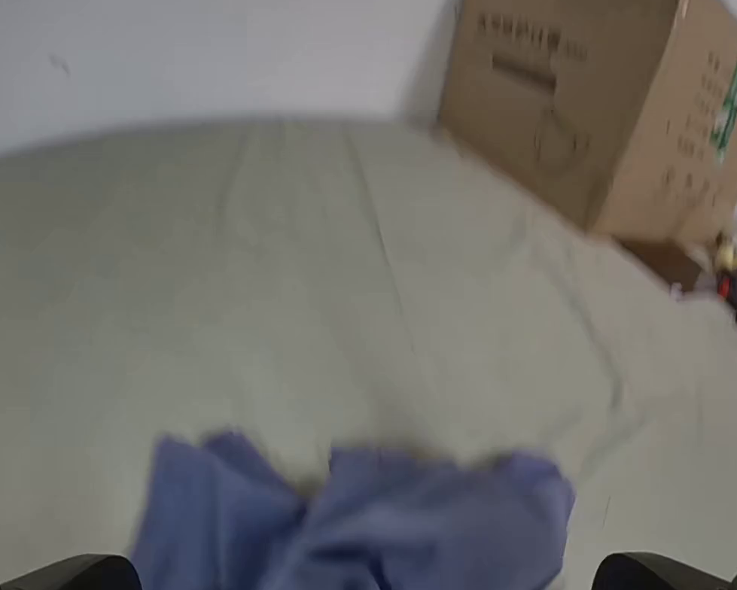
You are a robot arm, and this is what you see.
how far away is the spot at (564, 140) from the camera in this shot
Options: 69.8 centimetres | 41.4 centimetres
69.8 centimetres
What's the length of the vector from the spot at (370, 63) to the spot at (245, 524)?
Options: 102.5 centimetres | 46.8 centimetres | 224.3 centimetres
102.5 centimetres
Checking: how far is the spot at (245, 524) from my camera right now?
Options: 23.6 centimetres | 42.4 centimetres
23.6 centimetres
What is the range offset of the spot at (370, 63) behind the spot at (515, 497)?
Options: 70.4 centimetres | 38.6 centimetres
70.4 centimetres
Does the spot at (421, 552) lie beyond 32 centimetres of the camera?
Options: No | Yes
No
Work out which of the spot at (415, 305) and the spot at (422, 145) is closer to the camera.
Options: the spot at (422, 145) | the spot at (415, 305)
the spot at (415, 305)
